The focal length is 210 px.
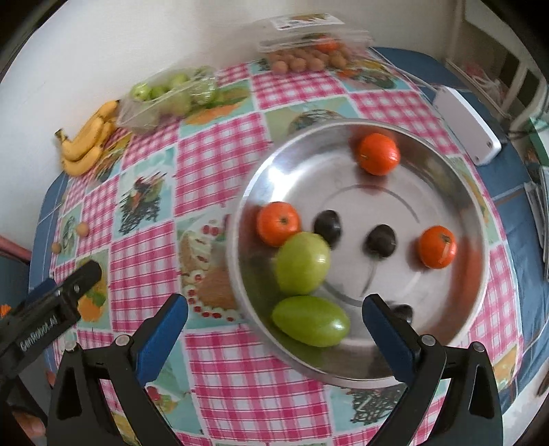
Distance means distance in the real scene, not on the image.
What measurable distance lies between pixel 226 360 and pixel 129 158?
1.106 feet

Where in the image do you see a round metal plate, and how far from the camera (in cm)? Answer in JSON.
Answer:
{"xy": [395, 202], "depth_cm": 17.7}

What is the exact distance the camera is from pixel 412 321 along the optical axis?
142mm

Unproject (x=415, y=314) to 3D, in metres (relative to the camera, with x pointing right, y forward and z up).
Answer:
(0.123, 0.143, -0.069)

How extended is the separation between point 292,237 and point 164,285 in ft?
0.482

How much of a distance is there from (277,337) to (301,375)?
2.03 inches

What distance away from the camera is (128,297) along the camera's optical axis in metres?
0.204

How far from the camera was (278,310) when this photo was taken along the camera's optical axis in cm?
14.2

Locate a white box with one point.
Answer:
(467, 124)

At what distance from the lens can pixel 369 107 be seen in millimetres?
217

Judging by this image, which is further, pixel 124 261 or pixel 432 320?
pixel 124 261

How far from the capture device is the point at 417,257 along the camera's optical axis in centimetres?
15.8

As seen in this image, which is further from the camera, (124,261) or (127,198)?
(127,198)

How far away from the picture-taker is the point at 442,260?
5.01 inches

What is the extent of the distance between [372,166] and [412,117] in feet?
0.445

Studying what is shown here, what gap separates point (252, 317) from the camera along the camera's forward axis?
0.141 metres

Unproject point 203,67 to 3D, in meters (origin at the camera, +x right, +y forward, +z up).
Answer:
(-0.123, 0.268, 0.296)

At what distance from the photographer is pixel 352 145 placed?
0.191 meters

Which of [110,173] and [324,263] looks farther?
[110,173]
